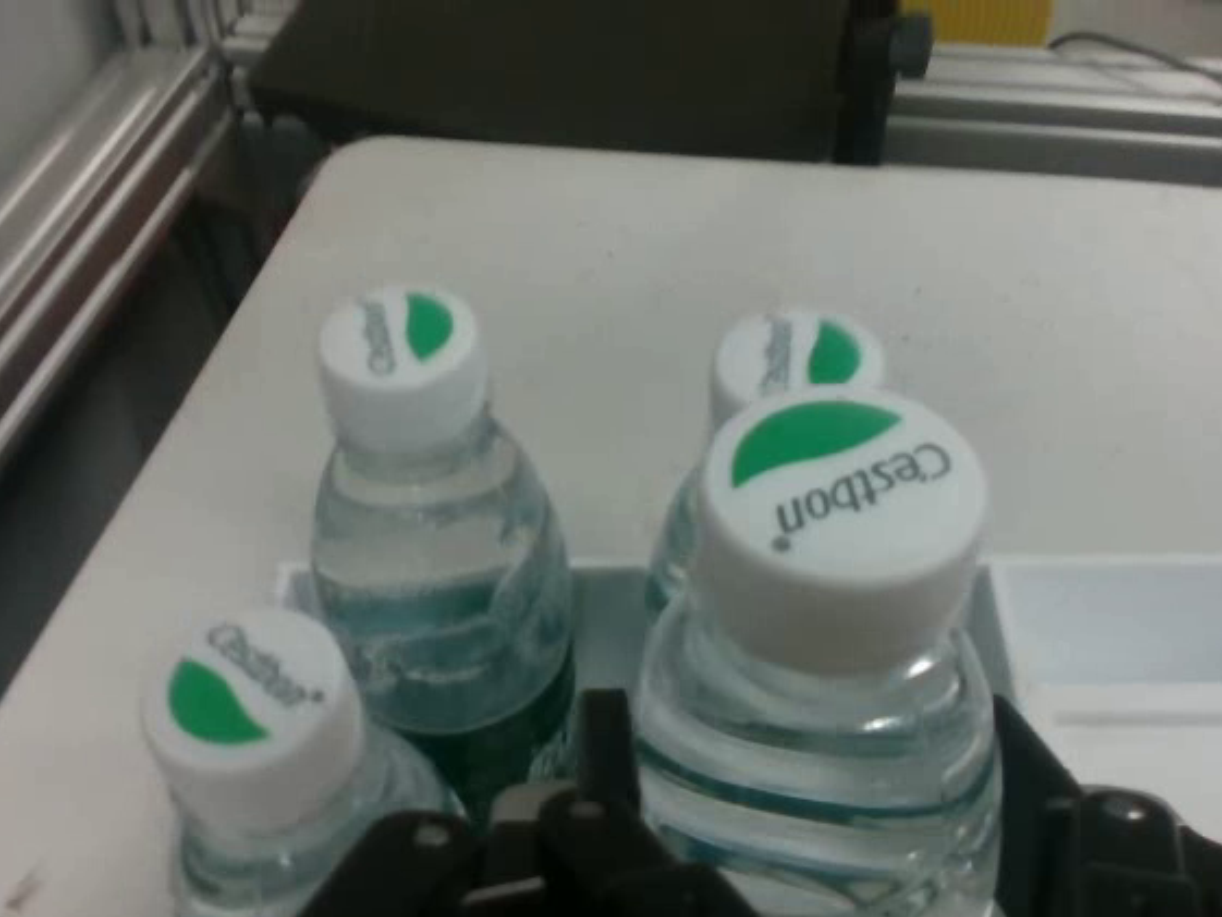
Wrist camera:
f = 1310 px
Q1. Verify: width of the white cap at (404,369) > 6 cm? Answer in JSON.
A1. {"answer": false}

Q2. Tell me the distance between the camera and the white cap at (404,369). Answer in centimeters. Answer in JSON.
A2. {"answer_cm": 24.3}

